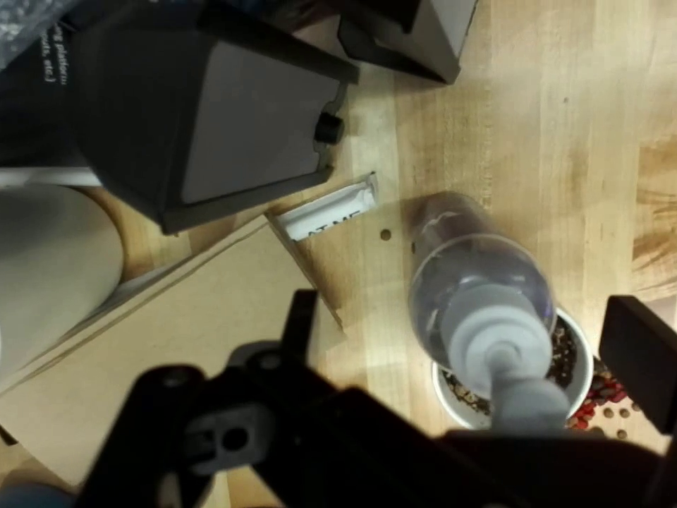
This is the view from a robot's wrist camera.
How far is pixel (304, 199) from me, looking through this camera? About 0.311 meters
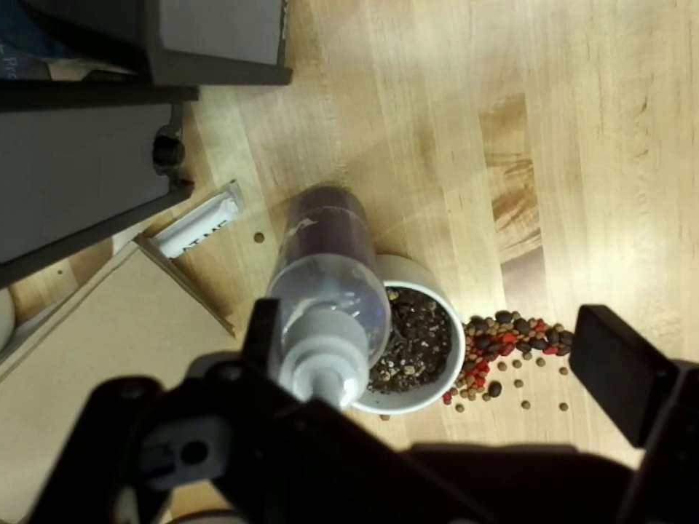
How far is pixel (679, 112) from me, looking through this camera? About 0.307 meters
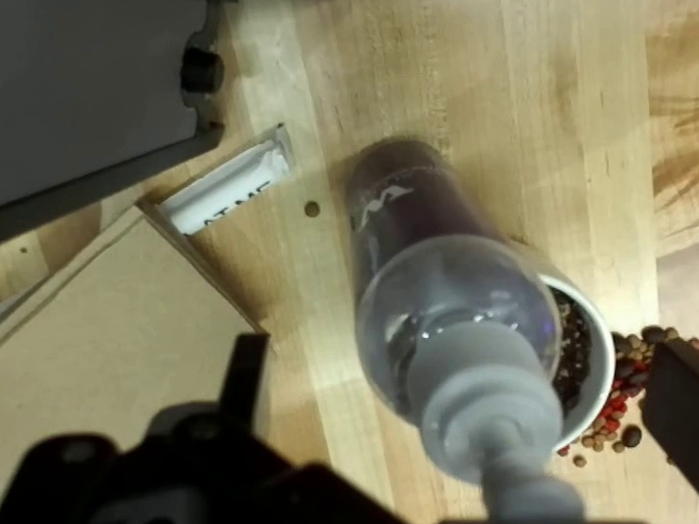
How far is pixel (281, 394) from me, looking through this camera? About 0.326 meters
